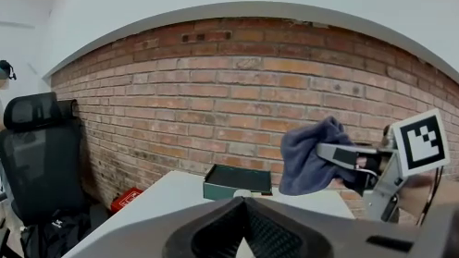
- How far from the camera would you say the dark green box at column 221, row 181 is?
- The dark green box at column 221, row 181 lies at roughly 49.5 centimeters from the camera.
